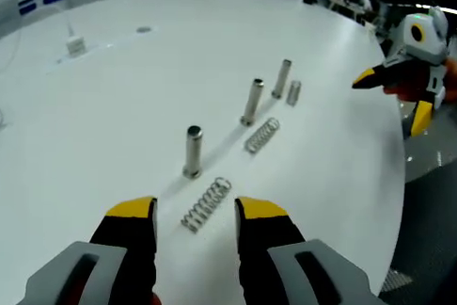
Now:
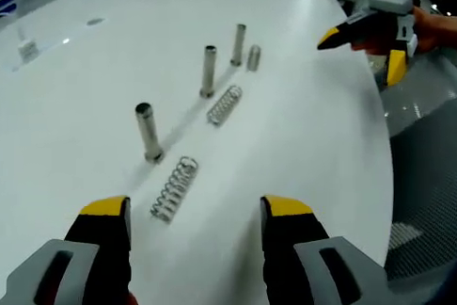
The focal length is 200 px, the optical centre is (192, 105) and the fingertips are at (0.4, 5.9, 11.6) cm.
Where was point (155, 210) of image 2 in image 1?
[185, 220]
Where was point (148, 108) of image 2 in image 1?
[198, 131]
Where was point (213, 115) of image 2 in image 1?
[251, 143]
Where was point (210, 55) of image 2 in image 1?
[257, 88]
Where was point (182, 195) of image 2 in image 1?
[212, 211]
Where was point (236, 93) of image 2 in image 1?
[274, 126]
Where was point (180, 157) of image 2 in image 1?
[215, 177]
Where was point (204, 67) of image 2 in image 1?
[249, 98]
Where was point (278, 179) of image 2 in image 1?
[298, 209]
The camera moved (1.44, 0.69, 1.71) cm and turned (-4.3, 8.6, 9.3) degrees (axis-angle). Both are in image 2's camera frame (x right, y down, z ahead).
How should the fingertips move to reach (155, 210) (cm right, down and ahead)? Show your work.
In image 1: (185, 220)
Lens distortion: too large to triangulate
Depth ≈ 12.7 cm
Right of the camera ≈ -2.6 cm
Down from the camera ≈ 7.5 cm
Offset = (right, down, depth) - fingertips = (-2.6, 7.5, 12.7) - (0.4, 5.9, 11.6) = (-3.0, 1.6, 1.1) cm
Between the fingers? maybe
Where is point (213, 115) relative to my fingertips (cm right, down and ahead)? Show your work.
In image 1: (251, 143)
Lens distortion: too large to triangulate
Depth ≈ 19.2 cm
Right of the camera = (x - centre x) · depth / focal length = (213 - 192) · 19.2 / 200 = 2.0 cm
Down from the camera = (y - centre y) · depth / focal length = (115 - 105) · 19.2 / 200 = 1.0 cm
Offset = (right, down, depth) - fingertips = (2.0, 1.0, 19.2) - (0.4, 5.9, 11.6) = (1.6, -4.9, 7.6) cm
Between the fingers? no
